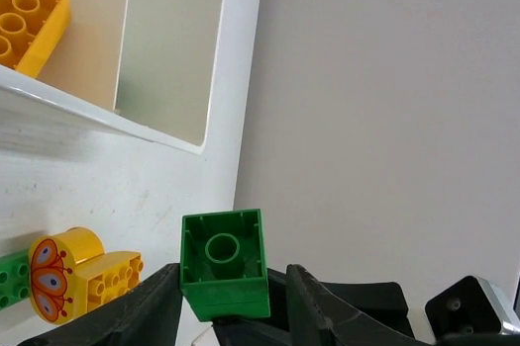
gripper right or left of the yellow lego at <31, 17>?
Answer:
Right
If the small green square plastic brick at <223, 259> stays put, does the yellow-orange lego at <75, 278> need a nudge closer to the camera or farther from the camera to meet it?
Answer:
Closer
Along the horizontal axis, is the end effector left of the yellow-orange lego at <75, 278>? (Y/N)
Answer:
N
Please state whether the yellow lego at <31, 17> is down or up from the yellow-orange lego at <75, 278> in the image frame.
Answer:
Up
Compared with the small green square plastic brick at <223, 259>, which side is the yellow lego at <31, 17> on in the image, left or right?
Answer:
Left
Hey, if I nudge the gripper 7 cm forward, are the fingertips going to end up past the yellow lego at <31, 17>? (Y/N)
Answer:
N
